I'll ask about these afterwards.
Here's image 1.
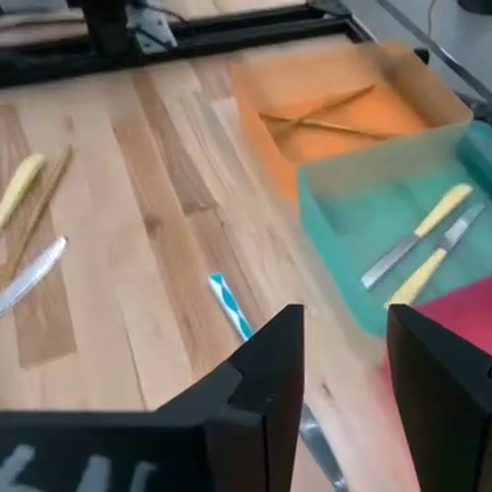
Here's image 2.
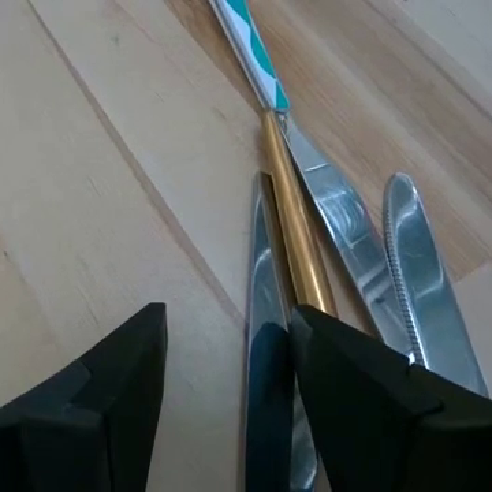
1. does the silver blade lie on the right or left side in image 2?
Right.
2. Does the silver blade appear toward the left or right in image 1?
Left.
